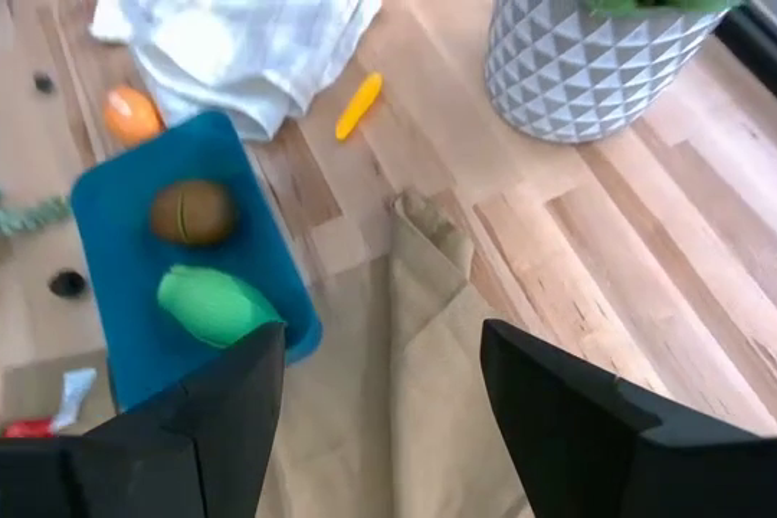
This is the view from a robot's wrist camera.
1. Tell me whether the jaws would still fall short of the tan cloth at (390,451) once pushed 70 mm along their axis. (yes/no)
yes
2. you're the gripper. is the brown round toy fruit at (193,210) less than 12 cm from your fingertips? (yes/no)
no
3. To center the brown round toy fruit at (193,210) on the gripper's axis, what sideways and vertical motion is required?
left: 0.117 m / down: 0.027 m
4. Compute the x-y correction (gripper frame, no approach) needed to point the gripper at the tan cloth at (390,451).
right: 0.019 m / down: 0.167 m
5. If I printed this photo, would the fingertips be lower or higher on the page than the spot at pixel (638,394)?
higher
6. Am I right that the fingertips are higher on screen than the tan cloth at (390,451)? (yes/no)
yes
